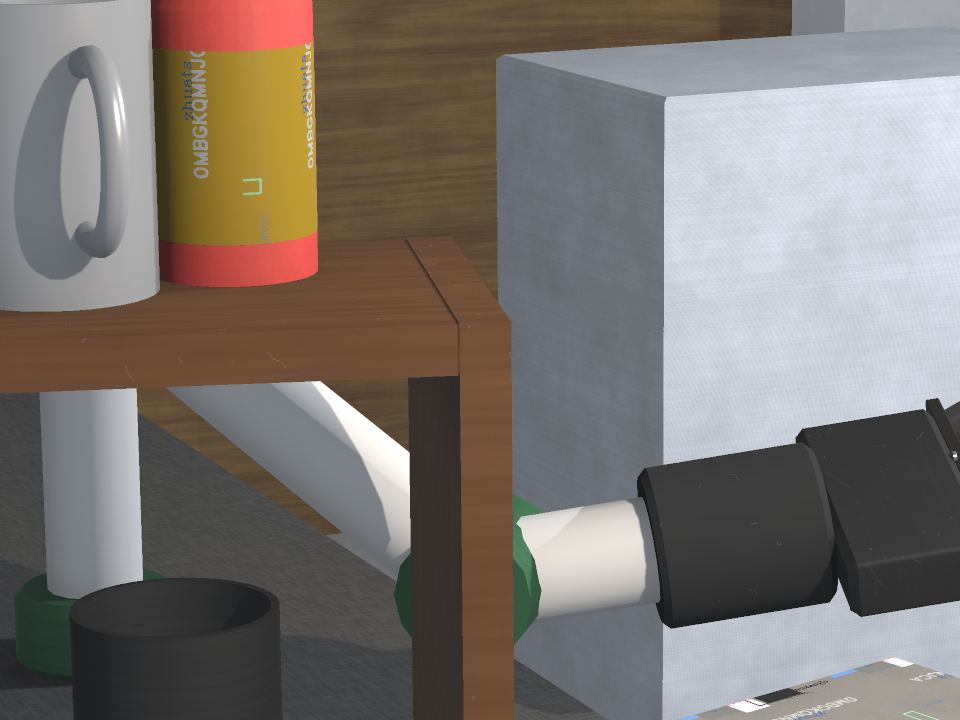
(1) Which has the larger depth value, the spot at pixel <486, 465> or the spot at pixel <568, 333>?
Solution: the spot at pixel <568, 333>
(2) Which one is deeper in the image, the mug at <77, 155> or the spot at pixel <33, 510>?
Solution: the spot at pixel <33, 510>
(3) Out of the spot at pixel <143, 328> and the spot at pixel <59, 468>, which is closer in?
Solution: the spot at pixel <143, 328>
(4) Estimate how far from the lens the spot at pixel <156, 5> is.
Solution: 1120 mm
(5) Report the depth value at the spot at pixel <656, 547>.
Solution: 1265 mm
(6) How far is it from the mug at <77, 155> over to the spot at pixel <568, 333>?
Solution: 1336 mm
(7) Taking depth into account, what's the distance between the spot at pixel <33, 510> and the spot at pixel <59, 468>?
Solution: 300 mm
